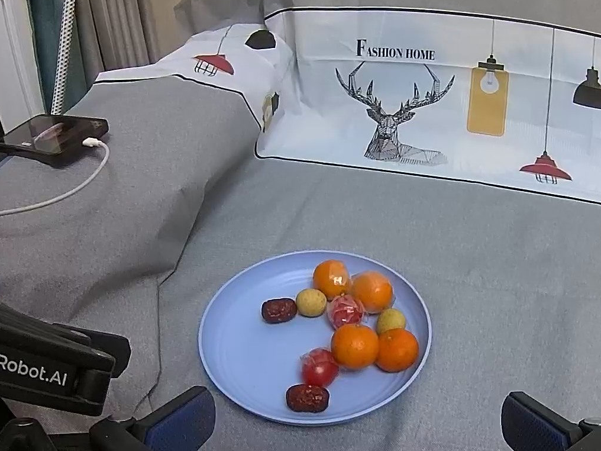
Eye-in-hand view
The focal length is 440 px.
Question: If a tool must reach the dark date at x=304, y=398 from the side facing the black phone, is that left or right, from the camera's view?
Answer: left

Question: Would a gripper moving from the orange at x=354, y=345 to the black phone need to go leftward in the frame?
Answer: yes

